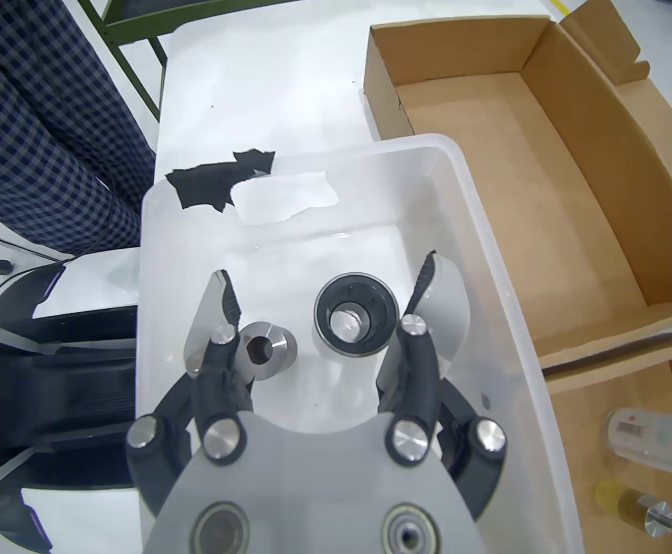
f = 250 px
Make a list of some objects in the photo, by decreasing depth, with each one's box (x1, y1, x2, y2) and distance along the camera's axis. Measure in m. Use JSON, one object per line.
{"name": "white plastic bin", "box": [138, 135, 583, 554], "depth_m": 0.207}
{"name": "silver metal cylinder", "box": [235, 322, 298, 382], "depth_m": 0.173}

